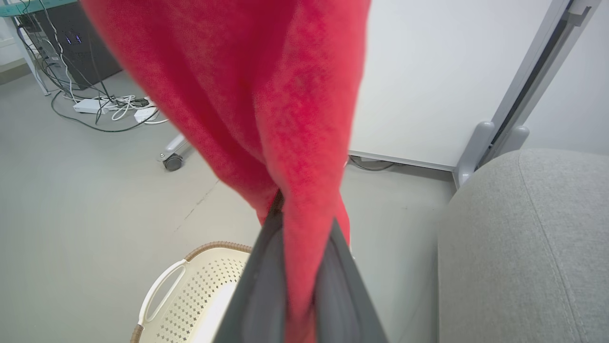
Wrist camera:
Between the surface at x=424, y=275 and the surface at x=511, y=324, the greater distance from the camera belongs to the surface at x=424, y=275.
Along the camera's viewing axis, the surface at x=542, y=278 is 21.5 centimeters out.
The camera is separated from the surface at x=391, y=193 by 72.1 centimeters.
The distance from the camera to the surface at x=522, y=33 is 43.7 centimeters.
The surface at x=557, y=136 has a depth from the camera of 53.6 centimeters.
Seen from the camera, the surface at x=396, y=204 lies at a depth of 69.3 centimeters.
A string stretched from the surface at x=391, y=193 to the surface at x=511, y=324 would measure 51.4 centimeters.
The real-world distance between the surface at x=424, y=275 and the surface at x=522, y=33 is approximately 55.2 centimeters.
